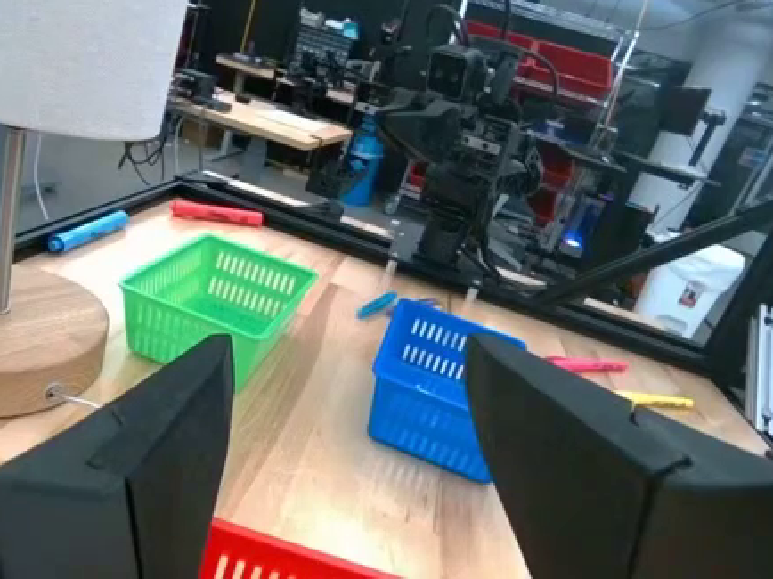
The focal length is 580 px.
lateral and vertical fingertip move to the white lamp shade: 14.2 cm to the left, 6.7 cm up.
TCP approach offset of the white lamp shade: 18.5 cm.
